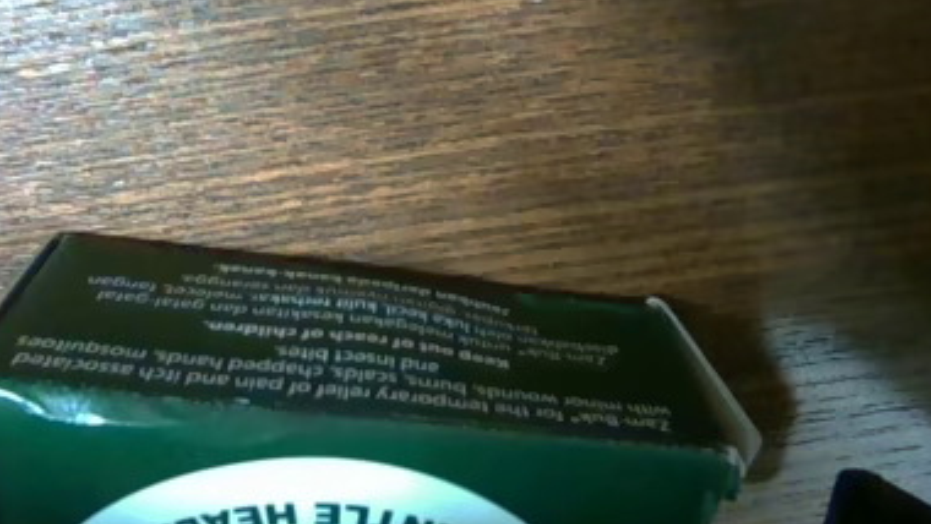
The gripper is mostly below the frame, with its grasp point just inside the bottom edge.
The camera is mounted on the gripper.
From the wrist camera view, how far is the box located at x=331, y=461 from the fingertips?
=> 3.4 centimetres
